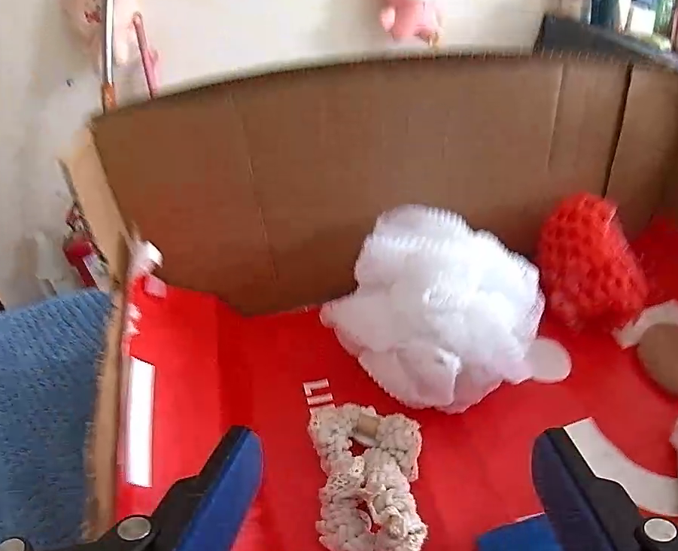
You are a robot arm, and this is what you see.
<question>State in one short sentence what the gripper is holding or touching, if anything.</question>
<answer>The gripper's jaws are open and don't appear to be holding anything.</answer>
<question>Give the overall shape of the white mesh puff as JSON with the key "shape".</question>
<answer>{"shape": "roughly round"}</answer>
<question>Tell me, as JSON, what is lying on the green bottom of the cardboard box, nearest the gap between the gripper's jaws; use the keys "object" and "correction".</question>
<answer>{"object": "a cream knotted or crocheted item with loops", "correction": "the bottom of the box is red, not green"}</answer>
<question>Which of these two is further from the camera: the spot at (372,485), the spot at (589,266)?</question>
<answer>The spot at (589,266) is more distant.</answer>
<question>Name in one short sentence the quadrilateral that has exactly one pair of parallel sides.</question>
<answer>A quadrilateral with exactly one pair of parallel sides is a trapezoid, also called a trapezium.</answer>
